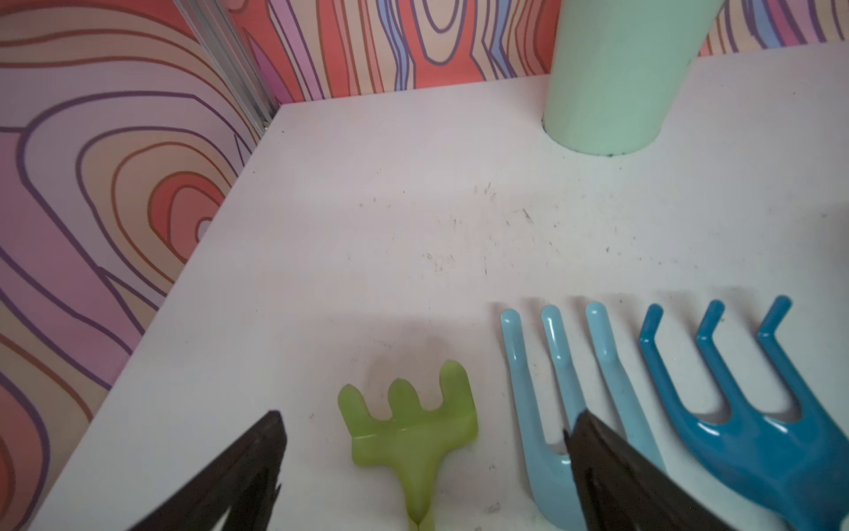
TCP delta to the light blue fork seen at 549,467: right by 6 cm, down by 6 cm, forward by 3 cm
